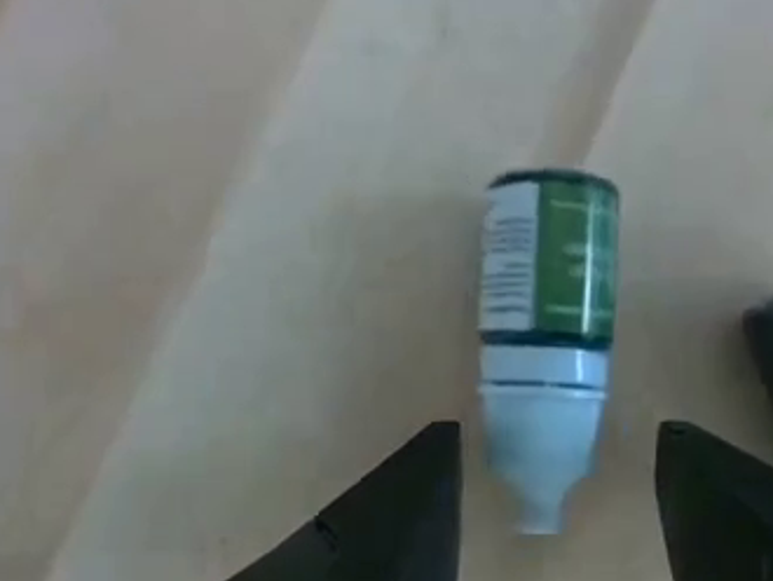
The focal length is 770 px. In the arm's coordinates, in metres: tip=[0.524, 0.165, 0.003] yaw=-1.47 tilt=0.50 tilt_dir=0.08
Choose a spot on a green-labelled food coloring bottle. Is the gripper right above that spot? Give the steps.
Green-labelled food coloring bottle: pixel (549, 291)
Going straight down, the gripper lands at: (577, 465)
Gap right in the picture ≈ -0.005 m
Gap up in the picture ≈ 0.023 m
Picture right, in the arm's axes = (cos(yaw), sin(yaw)) = (cos(-1.47), sin(-1.47)) = (0.101, -0.995)
Picture up, in the arm's axes = (-sin(yaw), cos(yaw)) = (0.995, 0.101)
Move = gap right × picture right + gap up × picture up = -0.005 × (0.101, -0.995) + 0.023 × (0.995, 0.101) = (0.022, 0.007) m
New position = tip + move = (0.524, 0.165) + (0.022, 0.007) = (0.546, 0.172) m
Distance to move = √(0.022² + 0.007²) = 0.023 m
Lined up (within 0.02 m)? 0.023 ≥ 0.02, so no
